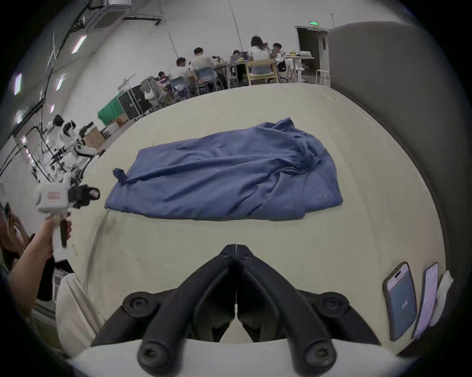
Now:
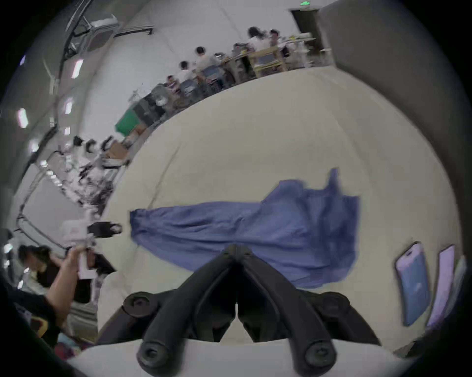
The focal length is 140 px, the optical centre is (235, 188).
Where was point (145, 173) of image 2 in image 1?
[117, 165]
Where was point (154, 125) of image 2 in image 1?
[136, 118]
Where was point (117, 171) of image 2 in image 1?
[90, 160]
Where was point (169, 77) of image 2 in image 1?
[160, 73]
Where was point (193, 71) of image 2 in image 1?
[189, 69]
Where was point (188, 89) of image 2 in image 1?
[178, 87]
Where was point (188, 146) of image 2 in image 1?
[166, 141]
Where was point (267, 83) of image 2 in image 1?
[261, 91]
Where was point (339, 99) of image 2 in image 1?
[332, 116]
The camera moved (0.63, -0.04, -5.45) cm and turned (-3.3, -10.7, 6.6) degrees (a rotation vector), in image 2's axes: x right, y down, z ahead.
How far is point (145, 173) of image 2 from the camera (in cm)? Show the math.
Same point in image 1: (117, 165)
Lens distortion: too large to triangulate
Estimated depth ≈ 69.9 cm
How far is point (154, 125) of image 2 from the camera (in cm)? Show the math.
Same point in image 1: (136, 118)
Lens distortion: too large to triangulate
Estimated depth ≈ 500.9 cm
